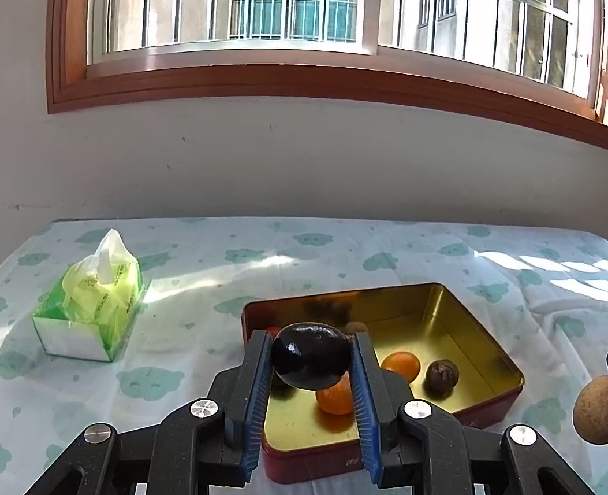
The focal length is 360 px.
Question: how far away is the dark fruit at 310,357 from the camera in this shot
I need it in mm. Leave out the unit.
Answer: 109

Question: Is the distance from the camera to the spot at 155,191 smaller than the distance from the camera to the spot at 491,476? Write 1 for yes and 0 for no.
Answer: 0

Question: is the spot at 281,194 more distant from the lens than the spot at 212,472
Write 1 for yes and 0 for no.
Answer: 1

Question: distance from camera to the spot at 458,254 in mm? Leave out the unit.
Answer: 575

